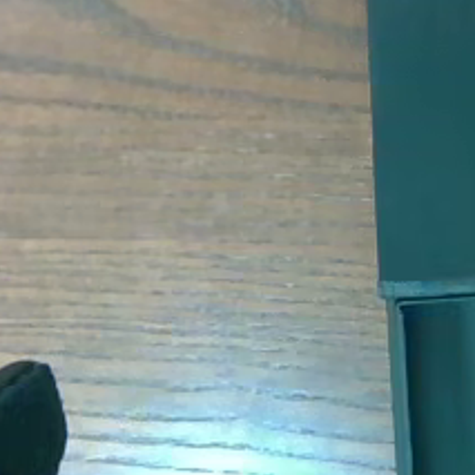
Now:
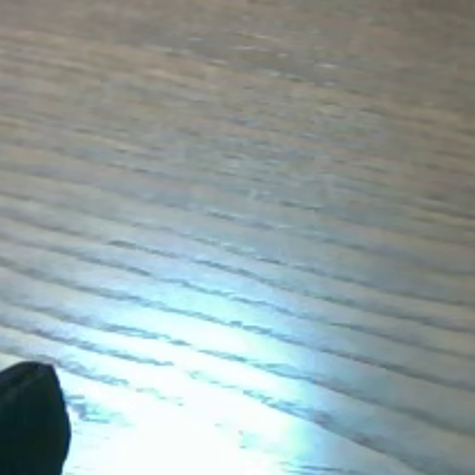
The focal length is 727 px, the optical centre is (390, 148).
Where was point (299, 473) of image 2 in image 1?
out of view
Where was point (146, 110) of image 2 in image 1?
out of view
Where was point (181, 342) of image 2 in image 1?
out of view
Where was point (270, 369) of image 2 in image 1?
out of view
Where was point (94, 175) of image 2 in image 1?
out of view
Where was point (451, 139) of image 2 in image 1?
[171, 263]
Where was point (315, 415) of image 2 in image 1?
out of view
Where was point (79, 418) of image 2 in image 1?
out of view
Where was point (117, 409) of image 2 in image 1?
out of view
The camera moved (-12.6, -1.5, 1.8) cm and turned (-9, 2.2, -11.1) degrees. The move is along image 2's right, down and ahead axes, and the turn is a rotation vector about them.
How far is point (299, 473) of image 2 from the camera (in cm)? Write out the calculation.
Same point in image 1: out of view, so can't triangulate
Depth ~ 27.9 cm
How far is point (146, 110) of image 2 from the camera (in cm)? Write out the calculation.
Same point in image 1: out of view, so can't triangulate
Depth ~ 27.0 cm
